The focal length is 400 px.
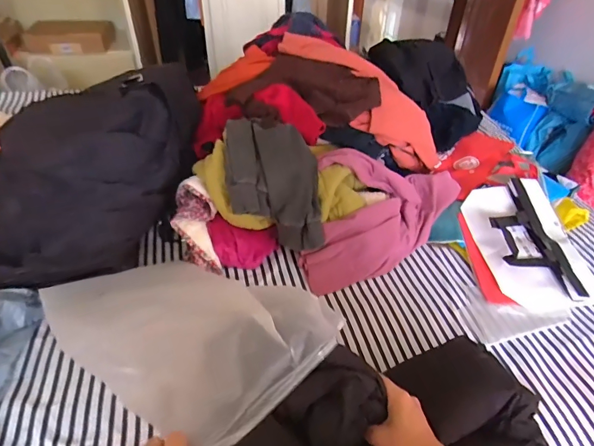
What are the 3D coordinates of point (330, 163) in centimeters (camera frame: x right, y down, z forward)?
(7.5, -12.9, 87.0)

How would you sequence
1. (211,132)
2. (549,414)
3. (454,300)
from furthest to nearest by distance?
1. (211,132)
2. (454,300)
3. (549,414)

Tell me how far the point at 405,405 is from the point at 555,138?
6.282ft

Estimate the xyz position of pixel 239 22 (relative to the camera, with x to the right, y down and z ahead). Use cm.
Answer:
(-26.5, -94.6, 190.4)

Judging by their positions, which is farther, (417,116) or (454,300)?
(417,116)

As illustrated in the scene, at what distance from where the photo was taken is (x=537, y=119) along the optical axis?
1.911 metres

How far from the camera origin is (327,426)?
46.7 centimetres

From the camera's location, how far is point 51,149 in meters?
0.812

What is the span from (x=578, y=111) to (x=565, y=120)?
0.413ft

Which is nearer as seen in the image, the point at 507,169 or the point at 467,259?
the point at 467,259

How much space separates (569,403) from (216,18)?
198.4 cm

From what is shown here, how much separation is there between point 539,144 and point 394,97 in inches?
50.37

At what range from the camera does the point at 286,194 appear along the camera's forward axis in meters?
0.863

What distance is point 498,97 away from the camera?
212.7 centimetres

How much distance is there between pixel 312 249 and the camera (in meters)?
0.892

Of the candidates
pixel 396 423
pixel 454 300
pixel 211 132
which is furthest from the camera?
pixel 211 132

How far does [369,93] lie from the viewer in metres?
1.024

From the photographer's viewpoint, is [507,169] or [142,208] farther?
[507,169]

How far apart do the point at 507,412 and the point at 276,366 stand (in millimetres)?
315

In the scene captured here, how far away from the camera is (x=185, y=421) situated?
514mm

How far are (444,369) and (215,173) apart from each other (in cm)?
59.1

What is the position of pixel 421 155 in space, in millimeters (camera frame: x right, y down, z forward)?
(365, -197, 1141)

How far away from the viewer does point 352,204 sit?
0.884 meters
